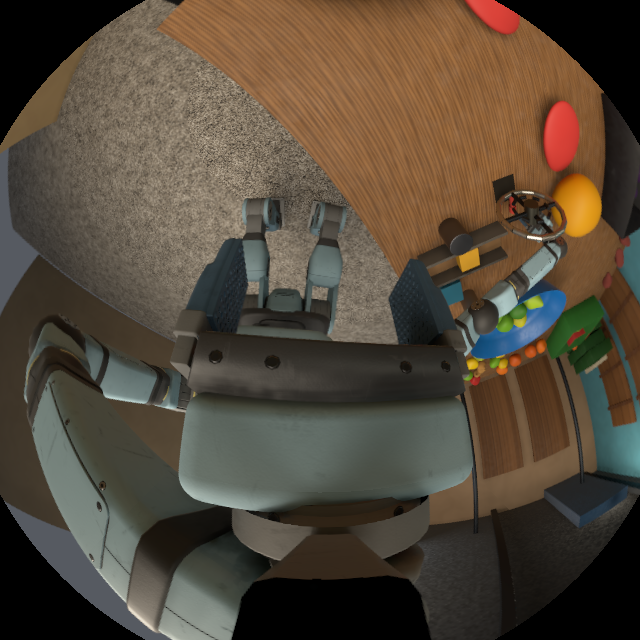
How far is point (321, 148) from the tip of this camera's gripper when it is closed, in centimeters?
49.1

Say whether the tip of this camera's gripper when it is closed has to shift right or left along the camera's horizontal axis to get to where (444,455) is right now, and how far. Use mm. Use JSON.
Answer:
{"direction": "right", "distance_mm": 35}

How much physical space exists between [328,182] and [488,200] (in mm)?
983

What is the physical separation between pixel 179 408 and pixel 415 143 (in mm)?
925

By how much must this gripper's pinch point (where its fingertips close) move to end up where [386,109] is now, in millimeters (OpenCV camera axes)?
(152, -462, 199)

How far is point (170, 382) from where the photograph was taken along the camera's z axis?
429 millimetres

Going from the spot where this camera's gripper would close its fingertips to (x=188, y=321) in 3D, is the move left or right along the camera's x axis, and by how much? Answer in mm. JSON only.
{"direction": "left", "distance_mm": 52}

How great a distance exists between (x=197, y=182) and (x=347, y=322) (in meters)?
2.00

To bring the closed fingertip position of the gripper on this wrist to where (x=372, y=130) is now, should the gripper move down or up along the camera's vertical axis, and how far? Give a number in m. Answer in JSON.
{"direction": "up", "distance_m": 0.425}

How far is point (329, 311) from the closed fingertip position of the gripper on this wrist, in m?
0.78

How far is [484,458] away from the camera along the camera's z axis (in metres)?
2.27

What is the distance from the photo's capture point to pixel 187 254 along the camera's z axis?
1.60 m

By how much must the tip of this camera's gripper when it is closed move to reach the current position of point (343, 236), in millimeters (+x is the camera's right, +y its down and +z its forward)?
(171, -589, 1413)

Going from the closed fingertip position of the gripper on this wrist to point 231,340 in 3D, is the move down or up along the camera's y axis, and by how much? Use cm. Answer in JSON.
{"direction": "down", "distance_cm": 3.6}

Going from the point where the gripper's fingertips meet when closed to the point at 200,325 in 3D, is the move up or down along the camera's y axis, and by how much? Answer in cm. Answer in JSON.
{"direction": "down", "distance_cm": 3.2}

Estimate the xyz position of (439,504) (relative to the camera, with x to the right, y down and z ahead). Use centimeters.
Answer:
(196.4, 303.3, 231.6)

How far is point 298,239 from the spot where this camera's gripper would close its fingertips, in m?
1.55

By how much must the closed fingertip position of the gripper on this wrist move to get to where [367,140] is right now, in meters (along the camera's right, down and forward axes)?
(0.113, -0.409, 0.274)

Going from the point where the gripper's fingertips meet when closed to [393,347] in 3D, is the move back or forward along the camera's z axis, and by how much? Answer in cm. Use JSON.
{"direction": "back", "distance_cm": 5.6}

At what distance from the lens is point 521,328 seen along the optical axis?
981mm
